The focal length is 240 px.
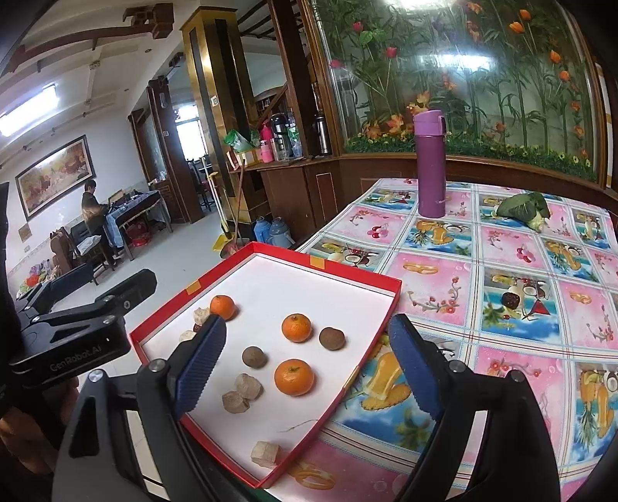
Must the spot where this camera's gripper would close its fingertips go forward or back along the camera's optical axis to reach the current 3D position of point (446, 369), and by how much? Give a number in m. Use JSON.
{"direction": "back", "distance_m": 0.062}

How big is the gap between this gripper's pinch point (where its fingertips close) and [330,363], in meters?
0.119

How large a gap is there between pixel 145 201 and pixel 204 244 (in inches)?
56.11

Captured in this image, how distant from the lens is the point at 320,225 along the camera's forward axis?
171.8 centimetres

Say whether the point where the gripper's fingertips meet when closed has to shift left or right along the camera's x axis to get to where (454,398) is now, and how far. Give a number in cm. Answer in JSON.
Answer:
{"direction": "right", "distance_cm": 4.6}

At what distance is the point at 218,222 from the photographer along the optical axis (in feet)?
10.456

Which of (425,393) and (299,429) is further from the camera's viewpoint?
(299,429)

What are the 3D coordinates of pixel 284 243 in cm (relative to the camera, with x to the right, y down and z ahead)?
(-16.2, -8.6, 175.4)

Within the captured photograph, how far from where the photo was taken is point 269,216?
2.363 metres

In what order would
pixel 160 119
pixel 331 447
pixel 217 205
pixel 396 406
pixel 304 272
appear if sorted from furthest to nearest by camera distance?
pixel 160 119 → pixel 217 205 → pixel 304 272 → pixel 396 406 → pixel 331 447

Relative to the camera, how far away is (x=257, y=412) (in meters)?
0.182

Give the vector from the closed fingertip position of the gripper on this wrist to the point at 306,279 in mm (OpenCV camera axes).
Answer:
(-1, -1, 213)

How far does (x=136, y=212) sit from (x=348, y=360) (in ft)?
12.147

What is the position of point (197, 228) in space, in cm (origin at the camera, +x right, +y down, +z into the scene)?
(-156.9, -37.4, 316.8)

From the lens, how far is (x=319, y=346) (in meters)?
0.241

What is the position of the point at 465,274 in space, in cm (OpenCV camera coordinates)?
(22.9, 2.8, 28.7)

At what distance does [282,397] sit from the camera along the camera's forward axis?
194 mm

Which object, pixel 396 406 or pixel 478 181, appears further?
pixel 478 181

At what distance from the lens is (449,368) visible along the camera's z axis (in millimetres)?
68

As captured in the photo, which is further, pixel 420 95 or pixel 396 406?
pixel 420 95

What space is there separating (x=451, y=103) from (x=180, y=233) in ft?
11.653

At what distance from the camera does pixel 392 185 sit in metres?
0.637

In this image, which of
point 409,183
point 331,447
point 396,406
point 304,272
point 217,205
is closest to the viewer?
point 331,447

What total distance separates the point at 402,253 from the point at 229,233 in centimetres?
225.4

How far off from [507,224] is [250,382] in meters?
0.544

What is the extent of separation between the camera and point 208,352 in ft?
0.290

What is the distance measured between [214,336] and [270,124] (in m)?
2.013
